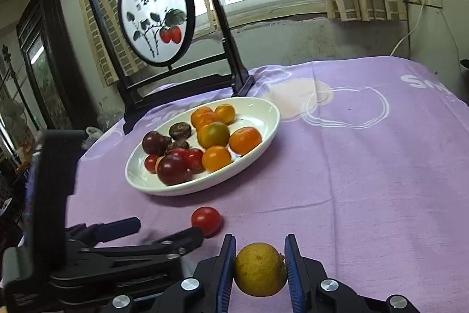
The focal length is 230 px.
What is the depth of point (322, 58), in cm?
97.2
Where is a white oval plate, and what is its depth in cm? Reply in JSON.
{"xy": [240, 164], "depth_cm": 26.0}
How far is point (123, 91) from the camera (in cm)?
54.4
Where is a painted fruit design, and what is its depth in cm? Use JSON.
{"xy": [155, 17], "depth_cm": 39.8}
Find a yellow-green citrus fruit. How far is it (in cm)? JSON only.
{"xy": [259, 269], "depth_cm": 10.0}
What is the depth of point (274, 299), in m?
0.168
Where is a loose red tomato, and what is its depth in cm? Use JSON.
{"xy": [205, 221], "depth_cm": 22.4}
